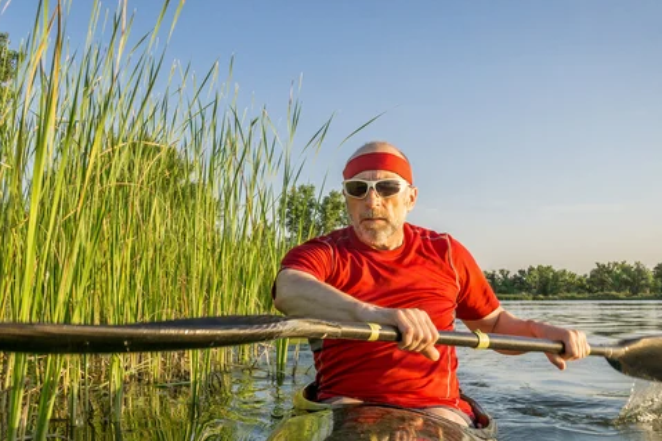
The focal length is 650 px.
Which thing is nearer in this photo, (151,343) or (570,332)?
(151,343)

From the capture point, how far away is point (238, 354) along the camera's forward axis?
23.6ft

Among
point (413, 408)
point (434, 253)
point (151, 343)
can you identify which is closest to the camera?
point (151, 343)

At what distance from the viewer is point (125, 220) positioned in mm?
4052

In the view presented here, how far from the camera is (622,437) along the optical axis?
4547mm

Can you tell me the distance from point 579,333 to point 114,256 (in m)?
2.59

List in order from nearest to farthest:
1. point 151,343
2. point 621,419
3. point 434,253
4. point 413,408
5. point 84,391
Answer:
point 151,343
point 413,408
point 434,253
point 84,391
point 621,419

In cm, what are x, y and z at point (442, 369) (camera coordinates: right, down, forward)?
(53, 70, 309)

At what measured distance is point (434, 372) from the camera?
3047 mm

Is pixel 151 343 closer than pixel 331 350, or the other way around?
pixel 151 343

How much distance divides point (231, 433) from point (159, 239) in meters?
1.45

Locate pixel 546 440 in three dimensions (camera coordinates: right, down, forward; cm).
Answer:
(148, 151, 449)

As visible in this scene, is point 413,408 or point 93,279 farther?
point 93,279

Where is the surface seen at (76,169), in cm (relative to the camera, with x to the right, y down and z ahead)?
(-122, -24, 311)

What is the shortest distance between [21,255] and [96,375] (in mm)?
2353

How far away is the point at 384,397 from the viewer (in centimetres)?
291

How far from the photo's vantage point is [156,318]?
464cm

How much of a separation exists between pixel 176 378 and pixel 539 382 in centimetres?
379

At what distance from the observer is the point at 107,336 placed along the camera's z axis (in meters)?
1.53

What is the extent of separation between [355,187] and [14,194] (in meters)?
1.59

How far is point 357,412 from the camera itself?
7.73 feet

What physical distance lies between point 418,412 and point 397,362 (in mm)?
576

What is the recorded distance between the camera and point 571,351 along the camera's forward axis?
3.07 m
